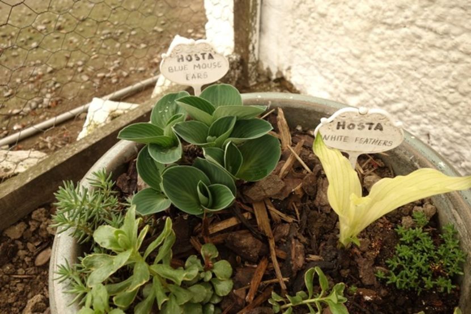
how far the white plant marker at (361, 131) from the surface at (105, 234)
roughly 252 millimeters
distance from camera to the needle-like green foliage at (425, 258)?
roughly 599 millimeters
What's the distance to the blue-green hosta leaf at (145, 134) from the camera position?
roughly 603 millimeters
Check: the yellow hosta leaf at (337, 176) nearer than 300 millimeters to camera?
nope
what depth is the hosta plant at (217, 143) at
roughly 600 millimeters
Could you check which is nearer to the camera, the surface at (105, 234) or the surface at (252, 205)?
the surface at (105, 234)
